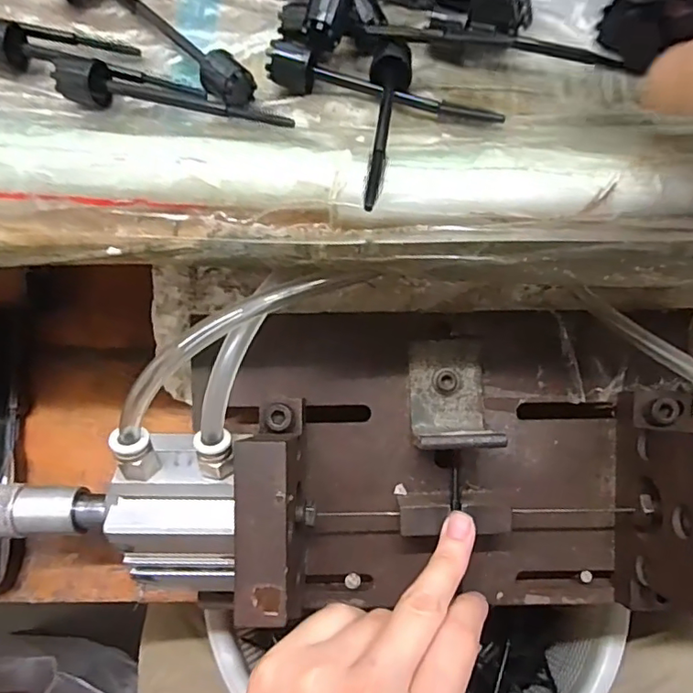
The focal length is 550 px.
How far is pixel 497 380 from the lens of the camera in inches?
10.65

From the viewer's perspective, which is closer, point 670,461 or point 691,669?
point 670,461

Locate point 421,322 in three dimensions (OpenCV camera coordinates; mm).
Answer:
(38, -8, 274)

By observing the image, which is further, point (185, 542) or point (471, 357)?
point (471, 357)

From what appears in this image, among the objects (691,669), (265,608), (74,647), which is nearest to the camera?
(265,608)

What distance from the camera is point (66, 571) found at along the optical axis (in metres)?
0.29

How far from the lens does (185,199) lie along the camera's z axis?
20.0cm

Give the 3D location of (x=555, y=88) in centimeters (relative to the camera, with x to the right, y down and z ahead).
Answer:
(8.1, -9.5, 22.9)

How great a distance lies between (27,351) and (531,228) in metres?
0.29

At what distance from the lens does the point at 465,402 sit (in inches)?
10.45

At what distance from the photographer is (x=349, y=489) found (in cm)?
26.6

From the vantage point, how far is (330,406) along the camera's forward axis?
0.27 metres

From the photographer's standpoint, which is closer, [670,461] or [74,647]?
[670,461]

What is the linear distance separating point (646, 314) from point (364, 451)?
15.7cm

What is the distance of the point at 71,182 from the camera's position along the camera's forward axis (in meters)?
0.20

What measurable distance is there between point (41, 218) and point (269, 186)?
81 millimetres

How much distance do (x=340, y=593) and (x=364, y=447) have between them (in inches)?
2.99

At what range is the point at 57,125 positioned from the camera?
210mm

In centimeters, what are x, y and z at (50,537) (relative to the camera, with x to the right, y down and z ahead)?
(-16.2, 10.9, 29.8)

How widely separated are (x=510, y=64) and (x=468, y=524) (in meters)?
0.18

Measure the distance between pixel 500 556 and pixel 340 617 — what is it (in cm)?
10.1

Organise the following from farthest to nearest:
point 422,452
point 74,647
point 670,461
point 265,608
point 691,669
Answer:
point 74,647, point 691,669, point 422,452, point 670,461, point 265,608

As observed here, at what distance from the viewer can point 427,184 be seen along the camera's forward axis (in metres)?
0.19
